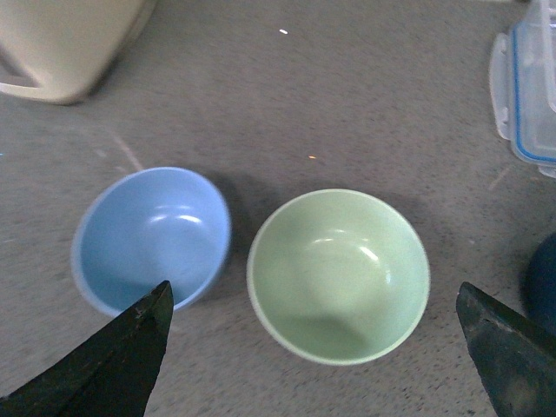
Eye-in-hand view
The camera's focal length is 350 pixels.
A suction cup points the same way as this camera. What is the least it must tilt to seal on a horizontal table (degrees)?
27
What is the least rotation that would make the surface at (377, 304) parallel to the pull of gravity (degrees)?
45
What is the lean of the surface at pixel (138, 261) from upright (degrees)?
55
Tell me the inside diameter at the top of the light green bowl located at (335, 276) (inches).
4.9
